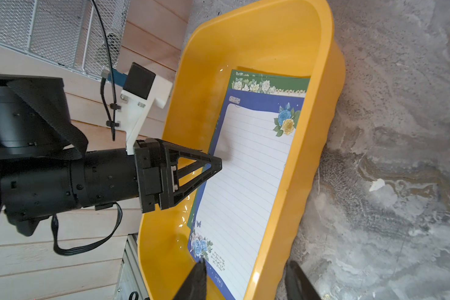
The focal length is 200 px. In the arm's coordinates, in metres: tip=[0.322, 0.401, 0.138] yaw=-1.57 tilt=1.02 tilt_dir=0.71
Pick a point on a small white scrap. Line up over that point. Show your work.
Small white scrap: at (377, 184)
Spot straight below the gripper: (349, 246)
Offset right in the picture ≈ 0.027 m
Offset up in the picture ≈ 0.047 m
Picture right, in the arm's axes = (cos(yaw), sin(yaw)) = (cos(-1.57), sin(-1.57)) = (0.001, -1.000)
Picture up, in the arm's axes = (-sin(yaw), cos(yaw)) = (1.000, 0.001)
Move = offset right × picture right + offset up × picture up = 0.027 × (0.001, -1.000) + 0.047 × (1.000, 0.001) = (0.047, -0.027) m
Target = tip + move = (0.322, 0.401) + (0.047, -0.027) = (0.369, 0.374) m
Length of the move = √(0.047² + (-0.027)²) = 0.054 m
Lined up already (within 0.02 m)? 0.054 ≥ 0.02, so no
